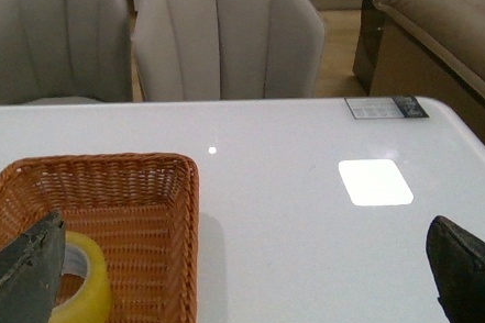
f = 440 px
Euclidean distance to the tape from fingertips = 34.5 cm.
